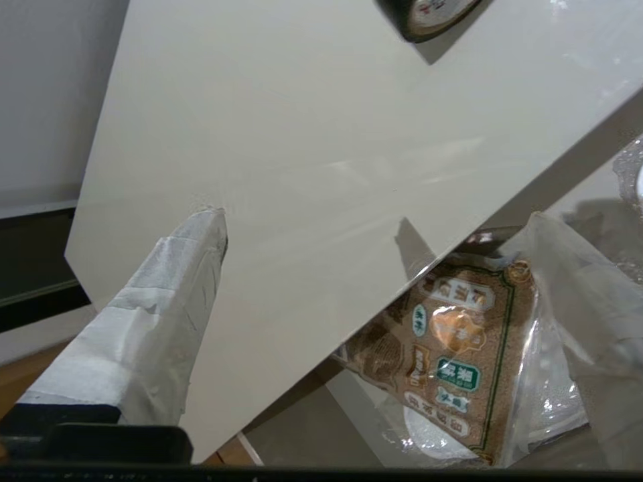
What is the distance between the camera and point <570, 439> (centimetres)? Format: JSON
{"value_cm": 41.4}

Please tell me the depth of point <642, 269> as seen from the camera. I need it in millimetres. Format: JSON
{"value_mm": 390}

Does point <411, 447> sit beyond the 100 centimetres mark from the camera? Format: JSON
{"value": false}

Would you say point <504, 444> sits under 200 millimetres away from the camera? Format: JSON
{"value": false}

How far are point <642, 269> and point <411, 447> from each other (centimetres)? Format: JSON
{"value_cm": 35.8}

